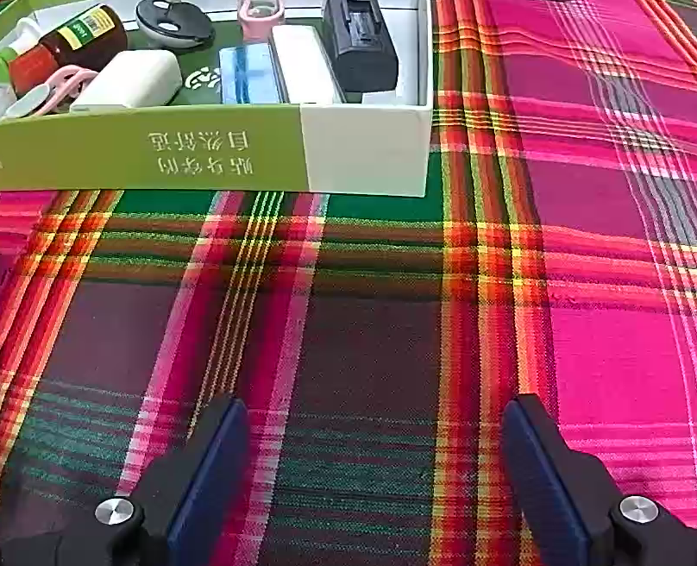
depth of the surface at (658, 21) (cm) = 26.6
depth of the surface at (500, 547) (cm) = 10.4
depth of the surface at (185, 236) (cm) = 16.3
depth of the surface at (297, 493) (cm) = 11.4
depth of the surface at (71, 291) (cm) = 15.2
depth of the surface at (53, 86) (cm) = 19.1
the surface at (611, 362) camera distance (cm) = 12.9
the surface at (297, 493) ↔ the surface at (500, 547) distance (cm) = 4.8
